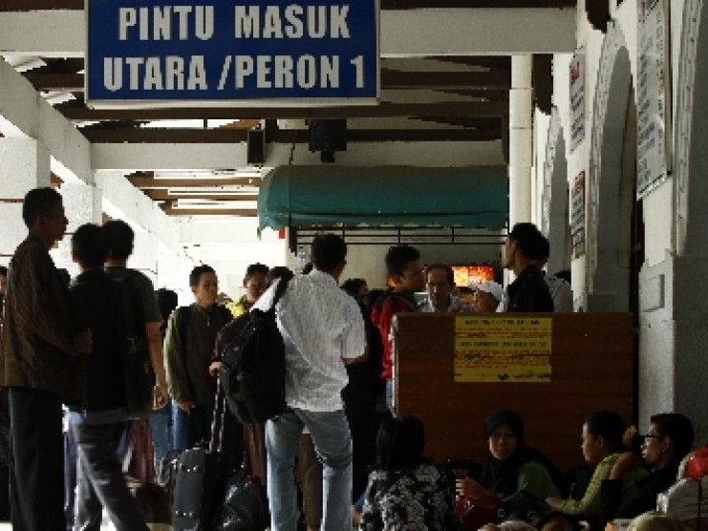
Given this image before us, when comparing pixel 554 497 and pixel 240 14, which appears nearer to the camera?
pixel 554 497

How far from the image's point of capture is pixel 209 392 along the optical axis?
13710 millimetres

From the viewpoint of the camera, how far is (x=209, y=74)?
1140 cm

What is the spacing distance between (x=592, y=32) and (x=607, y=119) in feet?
2.40

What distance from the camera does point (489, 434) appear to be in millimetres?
9844

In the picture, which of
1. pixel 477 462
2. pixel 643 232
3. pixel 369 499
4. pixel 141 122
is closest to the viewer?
pixel 369 499

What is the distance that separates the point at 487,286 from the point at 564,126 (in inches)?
108

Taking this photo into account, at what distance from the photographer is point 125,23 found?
11414 mm

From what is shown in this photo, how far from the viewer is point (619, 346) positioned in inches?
403

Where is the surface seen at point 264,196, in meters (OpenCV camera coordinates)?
(-0.88, -0.68, 22.13)

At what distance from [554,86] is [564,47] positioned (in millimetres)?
2511

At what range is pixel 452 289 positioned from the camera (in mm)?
13162

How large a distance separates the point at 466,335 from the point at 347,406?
7.32 ft

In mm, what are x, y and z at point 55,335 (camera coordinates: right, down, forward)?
(-1241, 292, 9365)

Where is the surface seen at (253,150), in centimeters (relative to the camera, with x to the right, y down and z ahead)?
(-108, -124, 2432)

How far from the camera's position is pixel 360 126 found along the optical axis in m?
25.9

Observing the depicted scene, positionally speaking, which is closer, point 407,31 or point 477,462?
point 477,462

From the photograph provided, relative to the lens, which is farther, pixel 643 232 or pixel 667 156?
pixel 643 232

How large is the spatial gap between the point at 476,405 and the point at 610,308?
11.1 feet

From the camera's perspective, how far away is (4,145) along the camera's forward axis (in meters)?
18.8

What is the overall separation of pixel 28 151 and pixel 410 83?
347 centimetres

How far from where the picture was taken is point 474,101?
73.9ft

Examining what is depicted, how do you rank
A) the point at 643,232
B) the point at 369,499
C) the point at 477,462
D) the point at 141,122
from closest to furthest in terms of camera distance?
the point at 369,499, the point at 477,462, the point at 643,232, the point at 141,122
